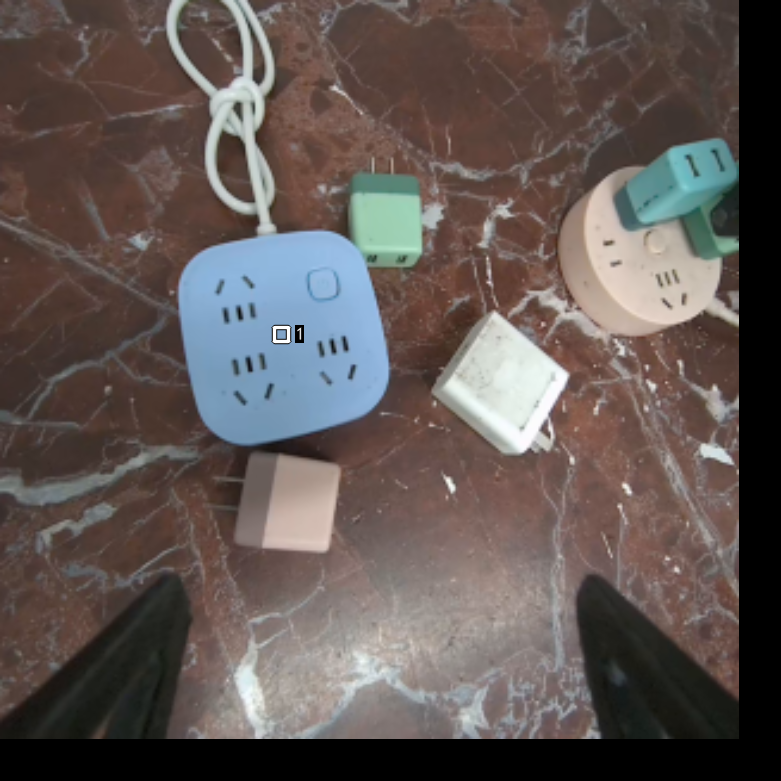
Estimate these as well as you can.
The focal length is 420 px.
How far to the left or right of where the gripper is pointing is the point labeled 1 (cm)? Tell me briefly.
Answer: Something like 5.0 centimeters left.
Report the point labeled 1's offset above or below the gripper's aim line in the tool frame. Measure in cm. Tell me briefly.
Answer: 0.5 centimeters up in the tool frame.
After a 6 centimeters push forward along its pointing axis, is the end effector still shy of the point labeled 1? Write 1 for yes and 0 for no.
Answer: 1
